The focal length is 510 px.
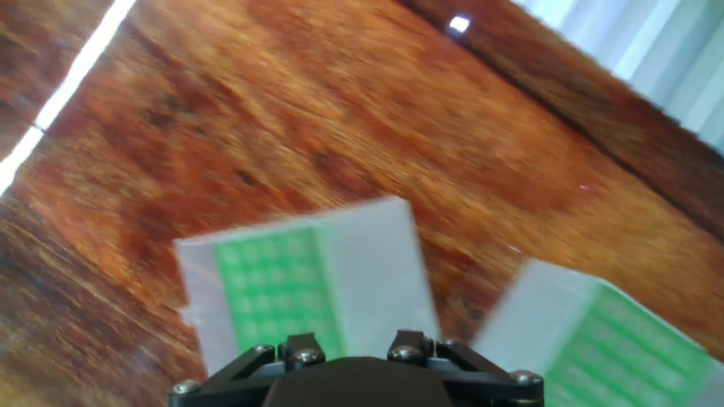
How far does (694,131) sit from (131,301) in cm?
52.4

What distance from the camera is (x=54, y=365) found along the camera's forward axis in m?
0.449

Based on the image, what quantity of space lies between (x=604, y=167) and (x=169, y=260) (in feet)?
1.299

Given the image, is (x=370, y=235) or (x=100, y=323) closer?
(x=370, y=235)

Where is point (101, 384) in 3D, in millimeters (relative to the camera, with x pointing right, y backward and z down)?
(-232, -451, 163)

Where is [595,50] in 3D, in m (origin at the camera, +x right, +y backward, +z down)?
(0.206, -0.458, -0.133)

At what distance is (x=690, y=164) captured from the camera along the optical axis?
464 millimetres

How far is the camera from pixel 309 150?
45.0 centimetres

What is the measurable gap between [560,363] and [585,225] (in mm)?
170

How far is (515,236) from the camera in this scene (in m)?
0.460

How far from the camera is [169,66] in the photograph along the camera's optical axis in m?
0.443

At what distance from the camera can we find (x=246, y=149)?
17.63 inches

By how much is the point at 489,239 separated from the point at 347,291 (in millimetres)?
187

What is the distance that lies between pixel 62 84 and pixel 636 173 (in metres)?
0.509

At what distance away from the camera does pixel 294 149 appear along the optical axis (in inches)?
17.70

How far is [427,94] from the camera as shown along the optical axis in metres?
0.452

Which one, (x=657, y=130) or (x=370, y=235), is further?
(x=657, y=130)

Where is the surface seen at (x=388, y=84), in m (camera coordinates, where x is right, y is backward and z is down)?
(0.021, -0.451, -0.101)

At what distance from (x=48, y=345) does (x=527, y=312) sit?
409mm

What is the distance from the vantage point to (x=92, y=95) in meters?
0.441

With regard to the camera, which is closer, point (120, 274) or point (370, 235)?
point (370, 235)
